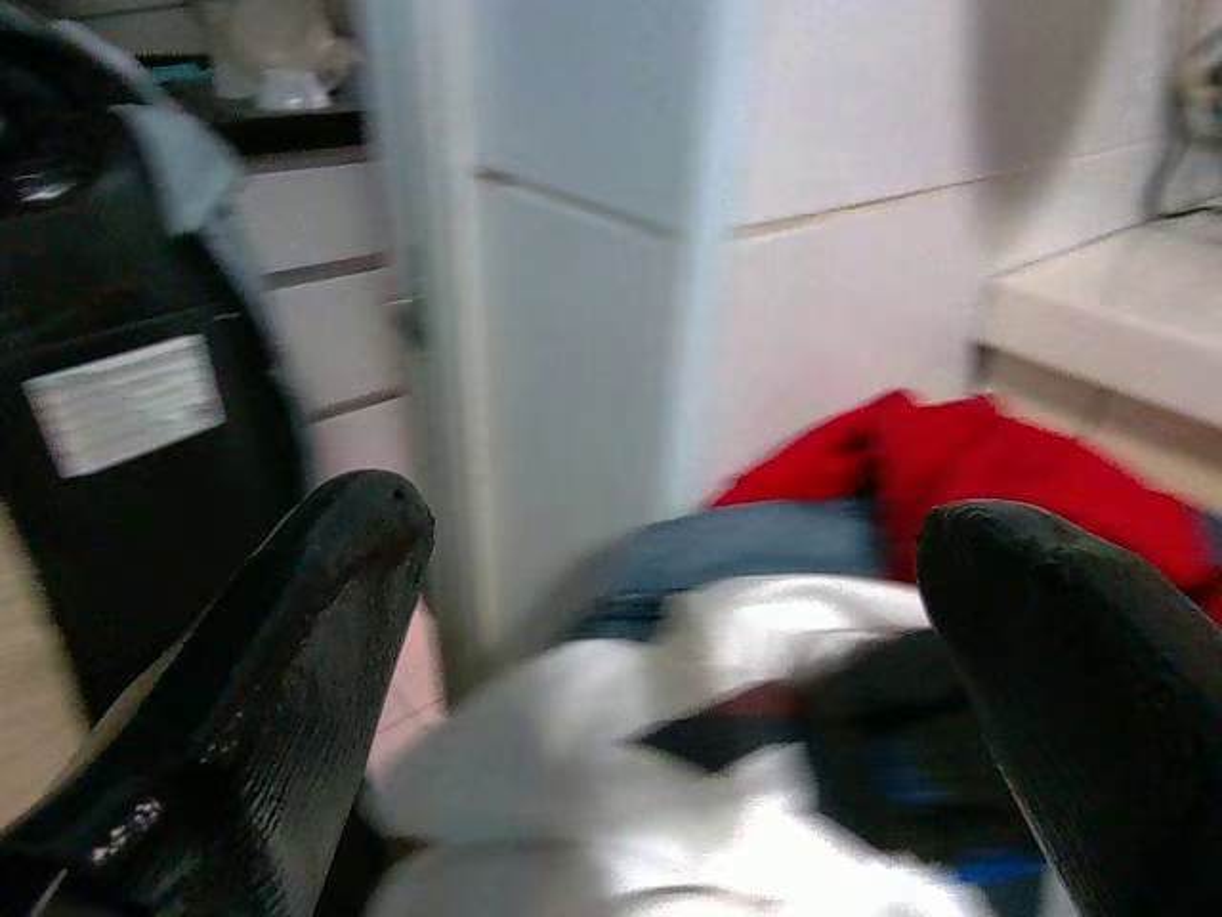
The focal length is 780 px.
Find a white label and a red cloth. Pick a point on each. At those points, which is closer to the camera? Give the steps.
White label: at (107, 411), depth ≈ 34.3 cm
Red cloth: at (919, 457), depth ≈ 26.8 cm
Comparison: 26.8 < 34.3
Closer to the camera: red cloth
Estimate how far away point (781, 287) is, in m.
0.270
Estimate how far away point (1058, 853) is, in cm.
7.5
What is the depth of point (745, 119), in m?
0.224
